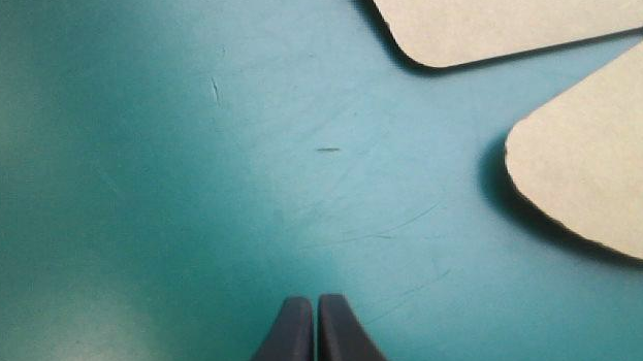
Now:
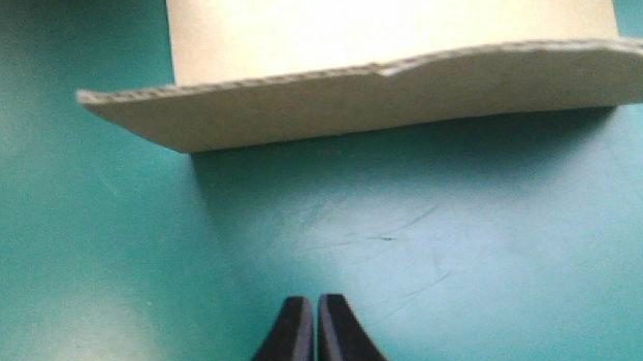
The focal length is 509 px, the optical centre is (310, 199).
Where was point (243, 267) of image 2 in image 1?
[242, 265]
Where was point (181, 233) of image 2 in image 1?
[180, 230]
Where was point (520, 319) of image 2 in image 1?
[519, 318]
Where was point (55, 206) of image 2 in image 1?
[55, 203]
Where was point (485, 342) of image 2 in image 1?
[483, 341]
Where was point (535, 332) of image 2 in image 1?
[533, 331]
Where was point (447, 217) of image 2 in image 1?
[446, 215]
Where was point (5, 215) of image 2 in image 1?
[6, 211]
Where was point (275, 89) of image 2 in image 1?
moved
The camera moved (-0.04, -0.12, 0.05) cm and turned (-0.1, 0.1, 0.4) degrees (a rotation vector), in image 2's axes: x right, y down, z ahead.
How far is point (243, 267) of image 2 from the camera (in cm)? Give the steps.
In image 1: (242, 265)
Lens distortion: small
With the camera's turn undone = (242, 265) rotated by (0.1, -0.1, -0.4) degrees = (242, 265)
Disparity in y = 265 - 267 = -2 px, too small to triangulate
Depth by eye ≈ 19.3 cm
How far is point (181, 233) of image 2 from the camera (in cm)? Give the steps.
In image 1: (180, 230)
Lens distortion: small
With the camera's turn undone = (180, 230) rotated by (0.1, -0.1, -0.4) degrees = (179, 230)
Disparity in y = 230 - 233 = -3 px, too small to triangulate
Depth by eye ≈ 19.4 cm
